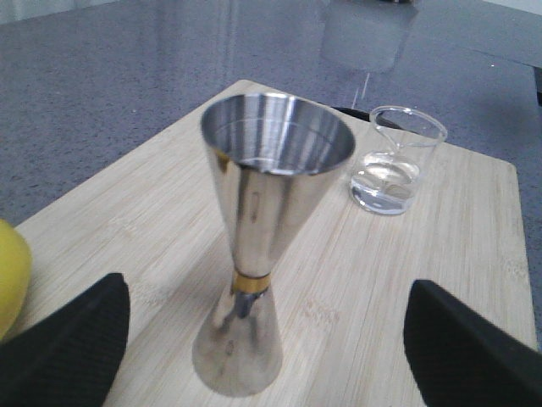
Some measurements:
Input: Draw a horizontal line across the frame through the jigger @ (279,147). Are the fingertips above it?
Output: No.
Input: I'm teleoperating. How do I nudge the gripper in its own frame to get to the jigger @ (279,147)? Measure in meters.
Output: 0.004 m to the right, 0.035 m up, 0.039 m forward.
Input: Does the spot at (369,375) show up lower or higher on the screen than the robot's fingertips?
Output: Lower.
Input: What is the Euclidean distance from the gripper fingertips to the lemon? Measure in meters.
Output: About 0.114 m.
